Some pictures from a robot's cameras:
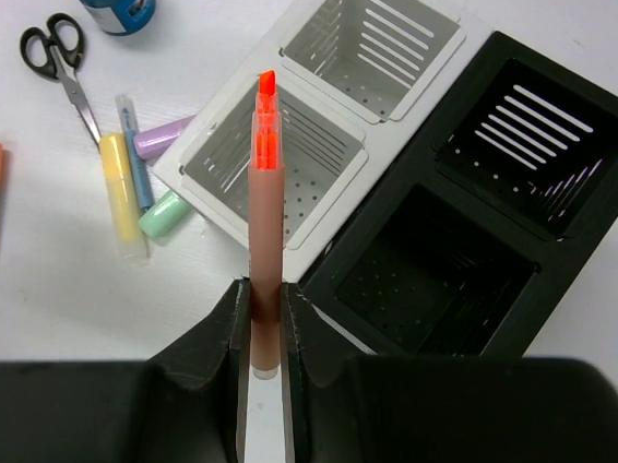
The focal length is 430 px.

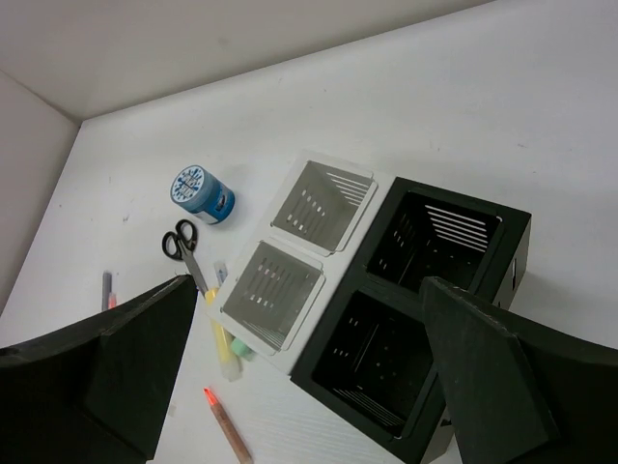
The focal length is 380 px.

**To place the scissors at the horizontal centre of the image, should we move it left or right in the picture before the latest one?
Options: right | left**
right

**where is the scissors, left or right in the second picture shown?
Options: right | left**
left

